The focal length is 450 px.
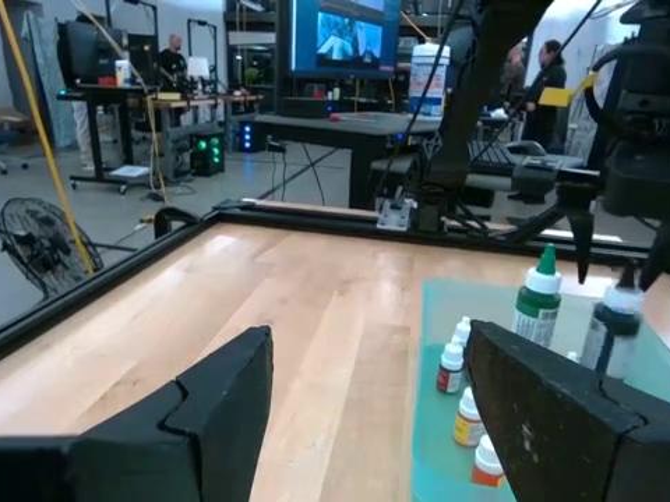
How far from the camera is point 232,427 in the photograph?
0.073 m

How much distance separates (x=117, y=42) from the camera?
12.197 ft

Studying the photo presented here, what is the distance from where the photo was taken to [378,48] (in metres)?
1.580

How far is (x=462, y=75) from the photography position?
583 mm

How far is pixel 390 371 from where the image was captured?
410 mm

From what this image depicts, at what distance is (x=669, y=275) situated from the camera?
0.680 metres

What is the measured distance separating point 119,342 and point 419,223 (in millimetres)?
495

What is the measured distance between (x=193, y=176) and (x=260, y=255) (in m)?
4.219

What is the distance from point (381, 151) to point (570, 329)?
0.758m

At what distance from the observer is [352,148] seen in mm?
1154

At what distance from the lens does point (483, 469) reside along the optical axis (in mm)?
271

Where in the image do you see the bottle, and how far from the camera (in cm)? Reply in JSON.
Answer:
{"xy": [613, 314], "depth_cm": 35.7}

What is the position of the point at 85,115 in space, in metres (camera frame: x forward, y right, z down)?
(4.133, -2.318, -1.265)

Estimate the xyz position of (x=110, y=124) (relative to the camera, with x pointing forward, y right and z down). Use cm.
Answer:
(445.4, -224.1, -126.2)

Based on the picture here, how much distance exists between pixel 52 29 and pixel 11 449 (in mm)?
5268

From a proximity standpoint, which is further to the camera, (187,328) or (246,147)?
(246,147)

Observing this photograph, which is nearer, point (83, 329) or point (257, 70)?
point (83, 329)

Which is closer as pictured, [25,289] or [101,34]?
[25,289]
